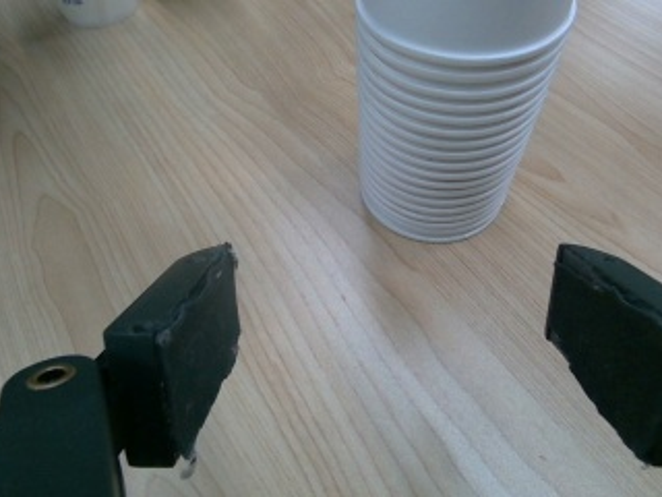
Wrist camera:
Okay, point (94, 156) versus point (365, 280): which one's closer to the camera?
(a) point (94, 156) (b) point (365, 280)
b
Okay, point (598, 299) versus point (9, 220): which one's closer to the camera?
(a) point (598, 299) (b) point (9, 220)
a
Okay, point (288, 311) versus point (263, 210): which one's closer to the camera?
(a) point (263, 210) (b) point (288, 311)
b
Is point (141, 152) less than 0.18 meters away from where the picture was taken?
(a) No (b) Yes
a
